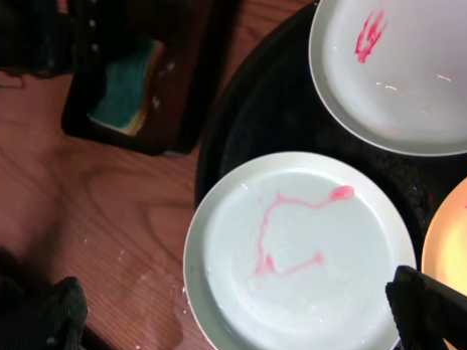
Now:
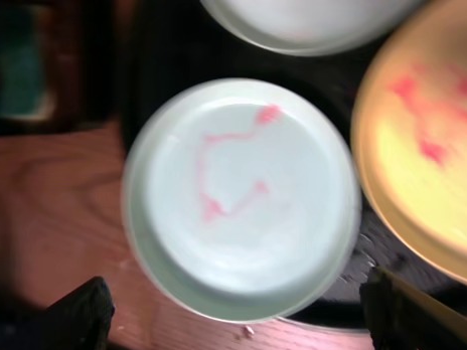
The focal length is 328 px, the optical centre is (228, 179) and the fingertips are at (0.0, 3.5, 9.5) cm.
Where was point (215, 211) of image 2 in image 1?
[268, 267]
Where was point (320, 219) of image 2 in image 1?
[370, 307]
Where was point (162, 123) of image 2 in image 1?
[242, 172]
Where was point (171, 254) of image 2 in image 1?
[213, 294]
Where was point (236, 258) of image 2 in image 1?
[275, 318]
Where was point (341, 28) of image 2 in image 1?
[430, 136]
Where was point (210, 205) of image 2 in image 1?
[264, 260]
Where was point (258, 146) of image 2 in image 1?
[325, 219]
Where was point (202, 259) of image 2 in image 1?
[243, 309]
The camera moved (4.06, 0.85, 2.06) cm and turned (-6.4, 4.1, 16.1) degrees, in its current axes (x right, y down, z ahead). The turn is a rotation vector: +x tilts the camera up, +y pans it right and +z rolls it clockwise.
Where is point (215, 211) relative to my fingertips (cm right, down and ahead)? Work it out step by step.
Match in image 1: (268, 267)
Lens distortion: small
Corrected for the turn = (268, 267) rotated by (6.4, -4.1, -16.1) degrees = (261, 218)
Parallax in x = 261 - 215 = 46 px
Pixels from centre = 261 - 228 = 33 px
Depth = (focal length × move right - pixels from centre × move ahead) / parallax = (328 × 4.06 - 33 × 2.06) / 46 = (1331.68 - 67.98) / 46 = 1263.7 / 46 = 27.5 cm
Right of the camera = (x - centre x) × depth / focal length = (215 - 228) × 27.5 / 328 = -1.1 cm
Down from the camera = (y - centre y) × depth / focal length = (211 - 179) × 27.5 / 328 = 2.7 cm
Offset = (right, down, depth) - fingertips = (-1.1, 2.7, 27.5) - (0.0, 3.5, 9.5) = (-1.1, -0.8, 18.0) cm
If I closed now, would that point be between the fingertips? no
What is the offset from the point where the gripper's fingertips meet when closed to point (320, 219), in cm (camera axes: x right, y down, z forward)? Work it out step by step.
Match in image 1: (370, 307)
Lens distortion: small
Corrected for the turn = (370, 307) rotated by (6.4, -4.1, -16.1) degrees = (362, 226)
Parallax in x = 362 - 320 = 42 px
Pixels from centre = 362 - 228 = 134 px
Depth = (focal length × move right - pixels from centre × move ahead) / parallax = (328 × 4.06 - 134 × 2.06) / 42 = (1331.68 - 276.04) / 42 = 1055.64 / 42 = 25.1 cm
Right of the camera = (x - centre x) × depth / focal length = (320 - 228) × 25.1 / 328 = 7.0 cm
Down from the camera = (y - centre y) × depth / focal length = (219 - 179) × 25.1 / 328 = 3.1 cm
Offset = (right, down, depth) - fingertips = (7.0, 3.1, 25.1) - (0.0, 3.5, 9.5) = (7.0, -0.4, 15.6) cm
If I closed now, would that point be between the fingertips? no
